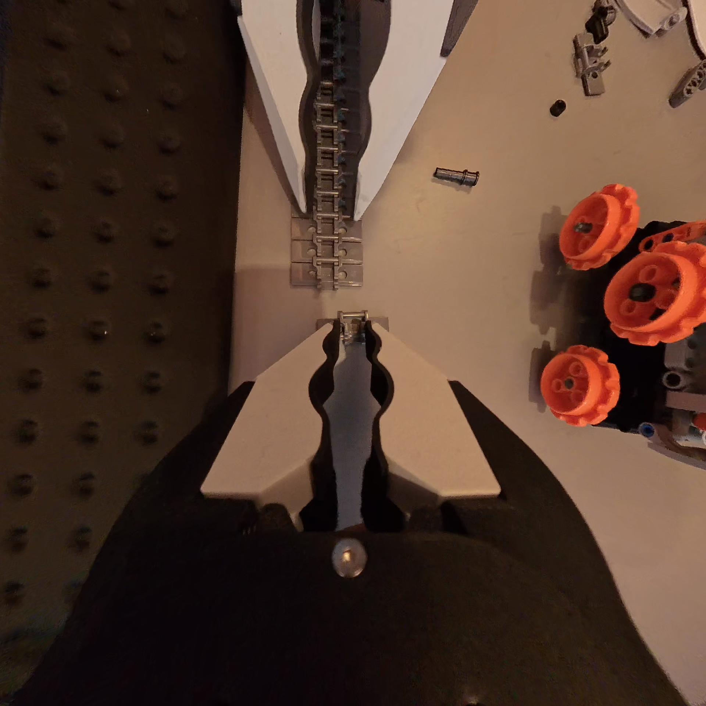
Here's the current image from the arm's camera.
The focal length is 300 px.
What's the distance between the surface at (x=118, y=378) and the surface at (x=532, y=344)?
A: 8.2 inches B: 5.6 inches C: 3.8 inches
A: 8.2 inches
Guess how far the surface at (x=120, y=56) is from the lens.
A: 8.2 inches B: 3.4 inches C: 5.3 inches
C: 5.3 inches
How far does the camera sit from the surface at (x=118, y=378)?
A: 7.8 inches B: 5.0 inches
B: 5.0 inches
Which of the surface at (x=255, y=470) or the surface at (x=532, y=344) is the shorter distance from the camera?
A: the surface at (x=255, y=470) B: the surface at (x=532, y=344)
A: the surface at (x=255, y=470)
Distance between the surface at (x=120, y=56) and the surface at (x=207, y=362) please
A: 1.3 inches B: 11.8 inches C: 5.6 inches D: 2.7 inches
C: 5.6 inches
